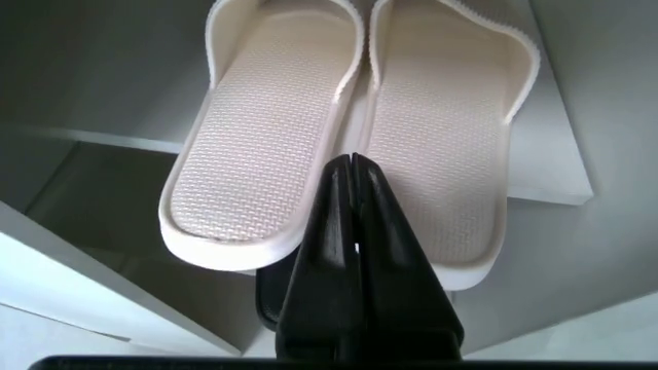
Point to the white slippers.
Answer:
[278,134]

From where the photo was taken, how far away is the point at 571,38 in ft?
0.62

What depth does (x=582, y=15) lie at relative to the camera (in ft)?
0.59

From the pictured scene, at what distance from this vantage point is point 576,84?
185mm

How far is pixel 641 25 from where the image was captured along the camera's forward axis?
5.60 inches

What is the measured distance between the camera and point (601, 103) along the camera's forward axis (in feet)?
0.55

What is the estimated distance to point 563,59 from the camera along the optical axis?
197 mm

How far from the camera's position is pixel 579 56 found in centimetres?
18.3
